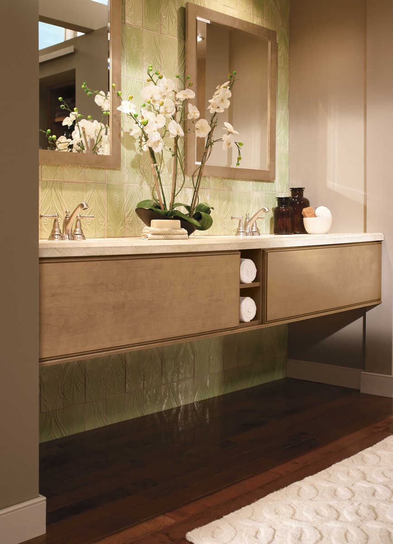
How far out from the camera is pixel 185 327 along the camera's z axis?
2.20m

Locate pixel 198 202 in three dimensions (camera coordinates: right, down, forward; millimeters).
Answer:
(12, -371, 3127)

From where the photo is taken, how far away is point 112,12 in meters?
2.62

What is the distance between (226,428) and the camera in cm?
276

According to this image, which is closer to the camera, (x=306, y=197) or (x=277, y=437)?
(x=277, y=437)

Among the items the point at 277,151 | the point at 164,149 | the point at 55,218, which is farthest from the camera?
the point at 277,151

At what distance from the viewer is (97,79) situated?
2.59 meters

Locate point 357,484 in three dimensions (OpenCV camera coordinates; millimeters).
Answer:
(583, 771, 2109)

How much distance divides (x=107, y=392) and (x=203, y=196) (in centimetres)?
116

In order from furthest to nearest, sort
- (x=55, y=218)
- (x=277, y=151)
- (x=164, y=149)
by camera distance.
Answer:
(x=277, y=151) > (x=164, y=149) > (x=55, y=218)

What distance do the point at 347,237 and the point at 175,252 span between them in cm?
127

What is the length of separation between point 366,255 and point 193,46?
1.46 meters

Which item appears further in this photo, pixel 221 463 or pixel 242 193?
pixel 242 193

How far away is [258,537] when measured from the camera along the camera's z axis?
173 centimetres

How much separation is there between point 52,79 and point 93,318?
1.14 m

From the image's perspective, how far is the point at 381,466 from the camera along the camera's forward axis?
227cm

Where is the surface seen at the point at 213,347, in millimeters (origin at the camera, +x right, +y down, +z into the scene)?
(97, 428, 3281)

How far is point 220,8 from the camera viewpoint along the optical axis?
321cm

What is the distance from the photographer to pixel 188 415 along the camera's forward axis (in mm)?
2932

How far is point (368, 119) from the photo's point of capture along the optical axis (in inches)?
131

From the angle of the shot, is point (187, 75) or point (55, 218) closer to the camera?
point (55, 218)

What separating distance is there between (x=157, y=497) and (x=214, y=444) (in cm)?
58

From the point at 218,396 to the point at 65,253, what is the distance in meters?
1.77
